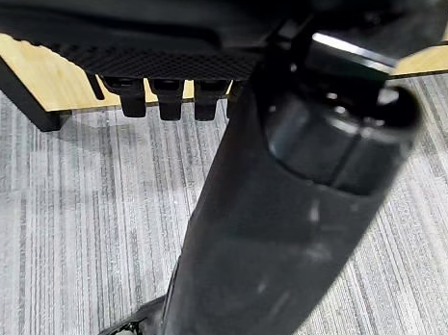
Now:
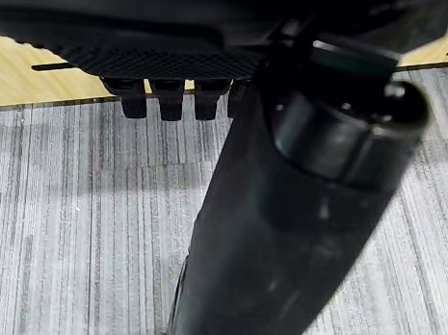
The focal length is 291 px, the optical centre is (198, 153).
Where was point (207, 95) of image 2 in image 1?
on the gripper
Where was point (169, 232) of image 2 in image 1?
hidden
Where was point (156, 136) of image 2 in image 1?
hidden
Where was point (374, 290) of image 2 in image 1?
[436, 254]
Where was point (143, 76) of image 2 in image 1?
on the gripper
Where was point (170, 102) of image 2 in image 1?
on the gripper
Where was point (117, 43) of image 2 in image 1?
on the gripper
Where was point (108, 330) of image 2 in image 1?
hidden
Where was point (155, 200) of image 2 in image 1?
hidden
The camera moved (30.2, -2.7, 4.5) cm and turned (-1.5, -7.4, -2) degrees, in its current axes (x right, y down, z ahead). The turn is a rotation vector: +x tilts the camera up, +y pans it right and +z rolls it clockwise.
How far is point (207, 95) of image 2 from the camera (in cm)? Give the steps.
In image 1: it moves with the camera, so can't triangulate
Estimated depth ≈ 13.8 cm
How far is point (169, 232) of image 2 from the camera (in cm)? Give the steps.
In image 1: hidden, so can't triangulate
Estimated depth ≈ 63.1 cm
